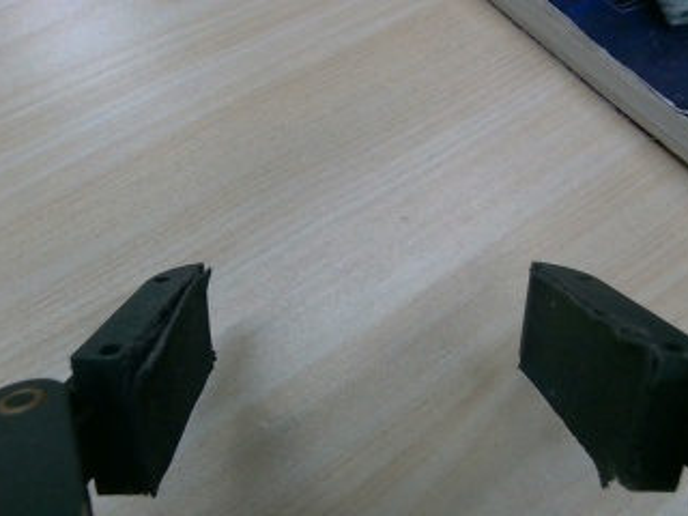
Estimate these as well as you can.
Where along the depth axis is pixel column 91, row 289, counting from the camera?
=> 12.0 centimeters
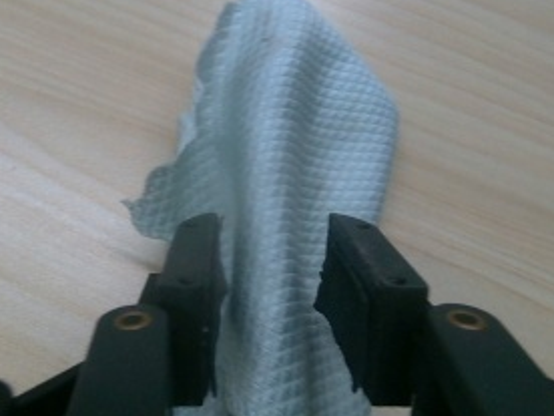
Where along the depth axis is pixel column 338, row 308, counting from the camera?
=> 8.7 centimeters
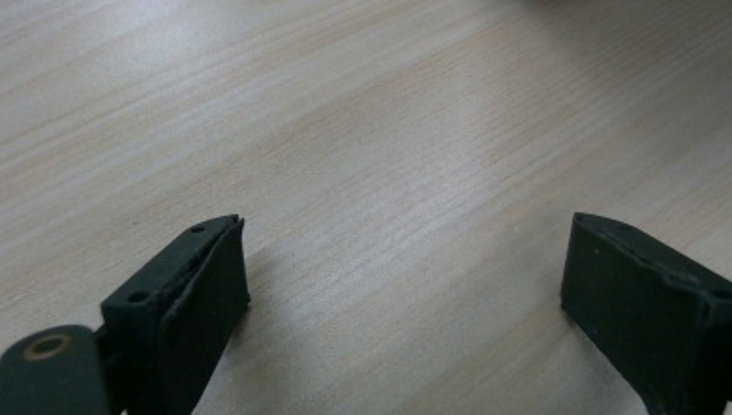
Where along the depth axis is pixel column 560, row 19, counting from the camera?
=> 14.1 centimeters
